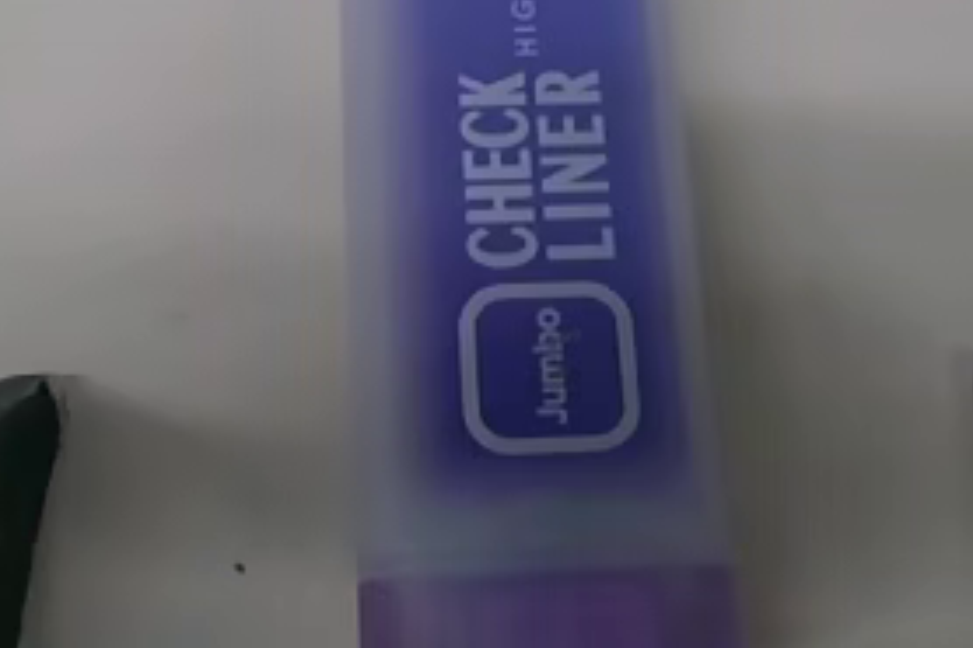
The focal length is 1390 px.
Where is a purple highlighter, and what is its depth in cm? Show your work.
Pixel: (533, 474)
Edges: (362, 369), (694, 348)
Size in pixels = sqrt((694 - 362)^2 + (369 - 348)^2) = 333 px
Actual size: about 2.2 cm
Distance = focal length * actual size / size in pixels = 1390 * 2.2 / 333 = 9.2 cm
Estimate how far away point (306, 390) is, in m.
0.104
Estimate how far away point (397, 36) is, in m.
0.095
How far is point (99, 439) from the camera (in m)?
0.102
